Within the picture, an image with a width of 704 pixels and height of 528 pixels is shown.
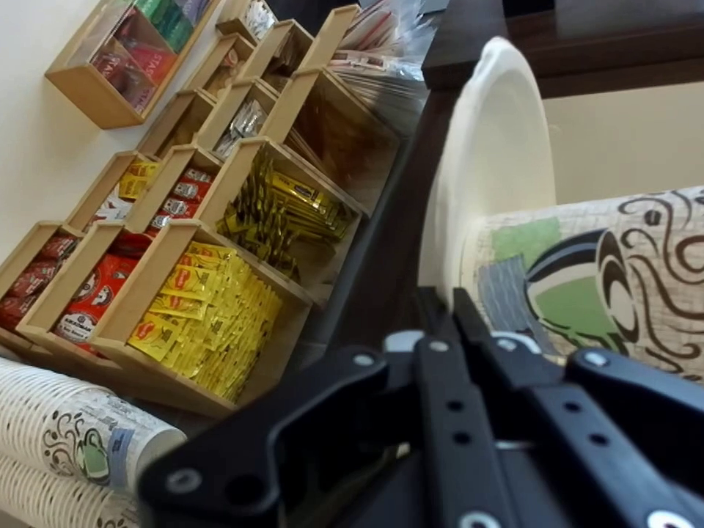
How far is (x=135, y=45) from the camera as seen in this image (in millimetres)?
774

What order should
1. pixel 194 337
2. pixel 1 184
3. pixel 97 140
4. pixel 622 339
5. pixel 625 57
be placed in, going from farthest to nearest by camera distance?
pixel 97 140 → pixel 1 184 → pixel 194 337 → pixel 625 57 → pixel 622 339

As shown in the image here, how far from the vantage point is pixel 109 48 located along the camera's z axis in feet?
2.415

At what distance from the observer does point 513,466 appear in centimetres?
9.1

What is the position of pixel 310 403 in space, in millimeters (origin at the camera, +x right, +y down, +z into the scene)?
(-8, 27, 105)

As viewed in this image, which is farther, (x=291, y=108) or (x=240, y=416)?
(x=291, y=108)

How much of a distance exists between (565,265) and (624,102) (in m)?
0.193

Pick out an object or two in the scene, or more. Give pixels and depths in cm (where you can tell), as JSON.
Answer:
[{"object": "cup", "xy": [659, 285], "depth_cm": 17.8}, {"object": "plate", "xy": [501, 139]}]

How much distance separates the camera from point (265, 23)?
3.460 ft

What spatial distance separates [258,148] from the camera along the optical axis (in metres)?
0.682

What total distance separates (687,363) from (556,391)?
0.341 feet

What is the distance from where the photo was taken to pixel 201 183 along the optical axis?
763mm

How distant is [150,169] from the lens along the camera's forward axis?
0.799 metres

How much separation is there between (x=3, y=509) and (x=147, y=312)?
0.896 feet

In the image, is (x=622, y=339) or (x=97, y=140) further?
(x=97, y=140)

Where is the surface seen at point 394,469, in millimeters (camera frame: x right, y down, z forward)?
(7, 35, 91)

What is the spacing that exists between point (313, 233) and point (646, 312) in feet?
1.877

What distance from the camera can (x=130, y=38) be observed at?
767mm
